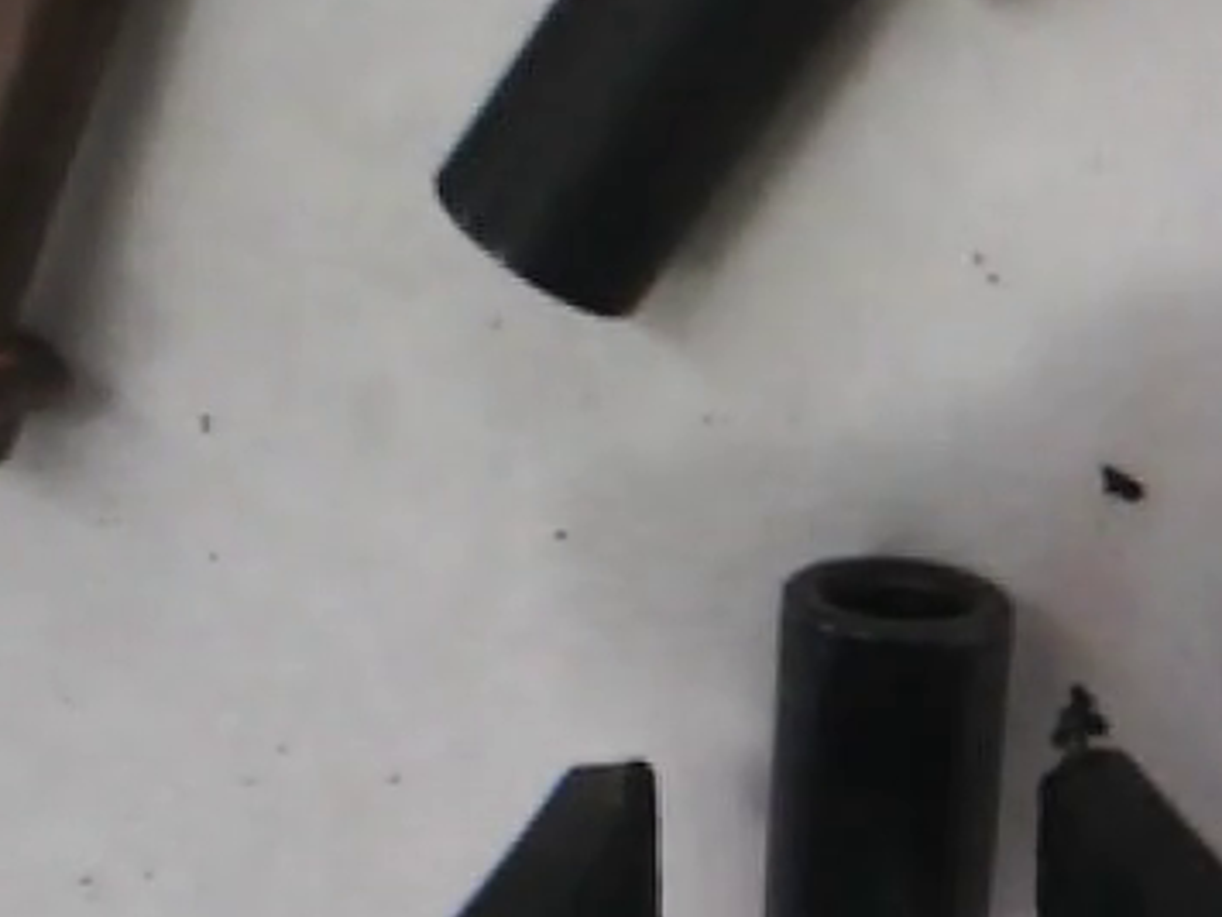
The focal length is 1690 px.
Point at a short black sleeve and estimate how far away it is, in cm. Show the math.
Position in the image: (883, 846)
Edge pixels: (770, 799), (996, 815)
Size in pixels = sqrt((996 - 770)^2 + (815 - 799)^2) = 227 px
True size: about 1.7 cm
Depth = focal length * true size / size in pixels = 1690 * 1.7 / 227 = 12.7 cm
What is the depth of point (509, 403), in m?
0.140
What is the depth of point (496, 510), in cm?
14.2
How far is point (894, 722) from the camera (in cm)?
12.3
